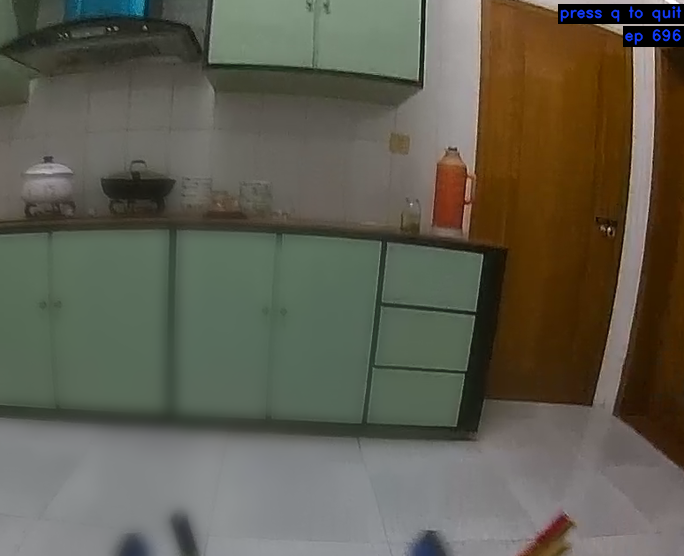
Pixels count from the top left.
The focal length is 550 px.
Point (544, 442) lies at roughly 2.1 m from the camera.
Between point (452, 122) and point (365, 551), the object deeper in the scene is point (452, 122).
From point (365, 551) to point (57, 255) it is 1.5 m.
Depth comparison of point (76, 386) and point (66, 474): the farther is point (76, 386).
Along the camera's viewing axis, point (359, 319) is 2.0 m out.
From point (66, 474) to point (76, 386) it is 0.5 m.
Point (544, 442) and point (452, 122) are 1.5 m apart.
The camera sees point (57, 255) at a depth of 1.8 m.
